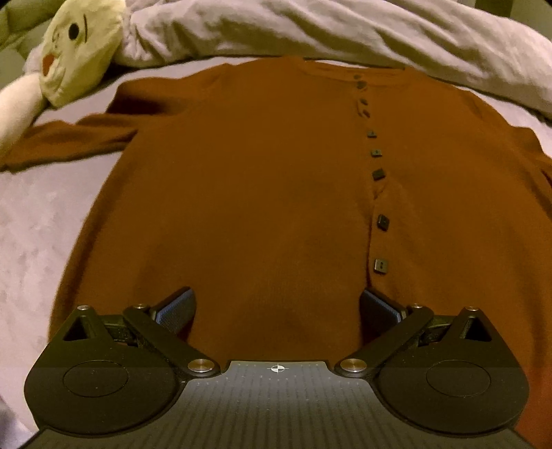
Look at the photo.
<question>For the log: distance between the spot at pixel x=245, y=74 and the cardigan seen at x=259, y=190 (centimeters)? Digits only.</question>
<answer>22.4</answer>
<question>What's the camera depth reading for the rumpled grey duvet seen at x=345, y=31 (centimeters)? Digits only.</question>
<answer>31.7</answer>
<question>Please tell me the depth of the cardigan seen at x=259, y=190 as seen from the camera. Report lengths in centimeters. Digits only.</question>
<answer>18.3</answer>
